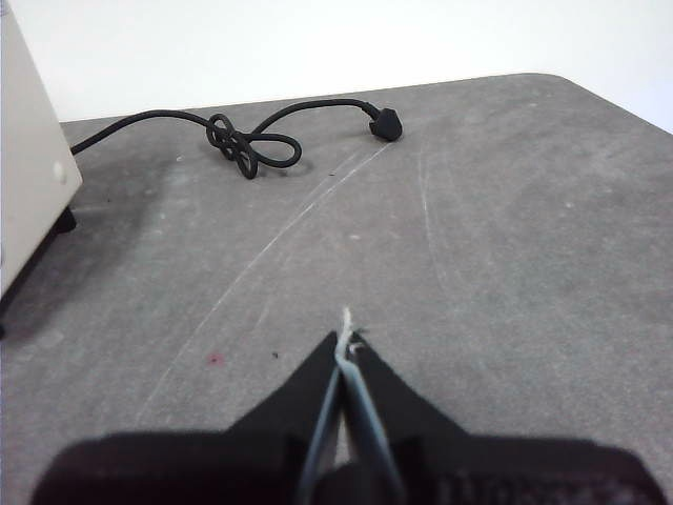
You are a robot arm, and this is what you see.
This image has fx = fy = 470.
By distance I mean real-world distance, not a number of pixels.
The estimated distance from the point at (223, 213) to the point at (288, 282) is 0.127m.
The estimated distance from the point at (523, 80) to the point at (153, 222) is 0.557m.
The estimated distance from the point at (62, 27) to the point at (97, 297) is 0.468m.
